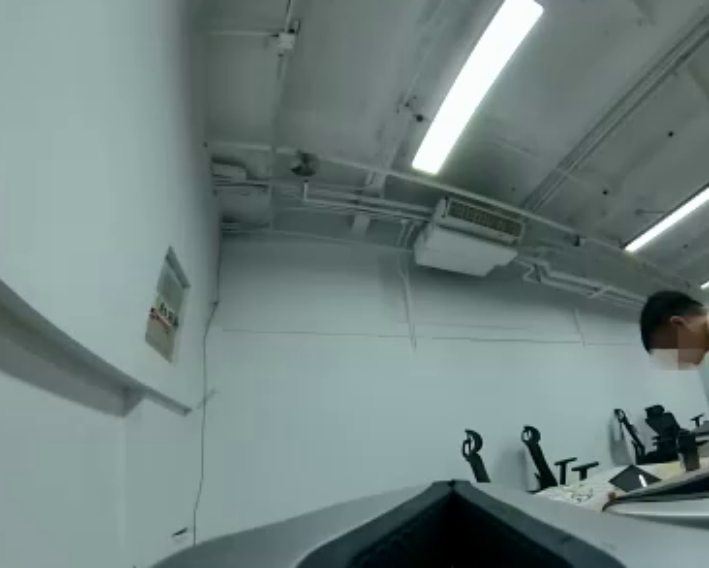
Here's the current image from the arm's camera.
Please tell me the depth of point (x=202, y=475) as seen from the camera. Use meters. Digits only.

1.72

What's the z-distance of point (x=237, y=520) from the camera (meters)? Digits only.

1.60

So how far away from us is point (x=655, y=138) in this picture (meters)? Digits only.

1.84

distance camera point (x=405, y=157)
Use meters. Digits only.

2.39

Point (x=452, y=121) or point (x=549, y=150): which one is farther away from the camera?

point (x=549, y=150)

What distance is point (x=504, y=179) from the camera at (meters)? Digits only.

2.48

